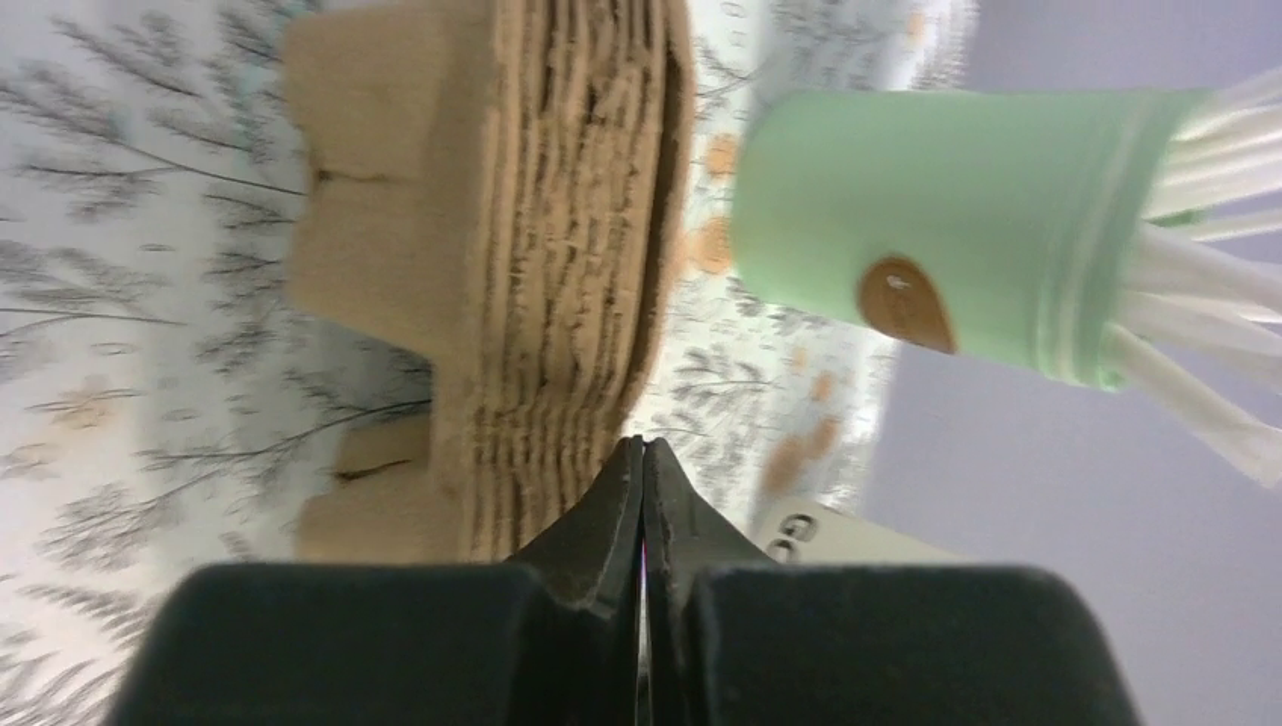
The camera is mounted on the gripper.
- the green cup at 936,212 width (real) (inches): 3.8
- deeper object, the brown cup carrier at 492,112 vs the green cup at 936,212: green cup
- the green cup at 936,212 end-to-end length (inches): 6.1
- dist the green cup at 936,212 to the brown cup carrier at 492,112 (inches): 6.9
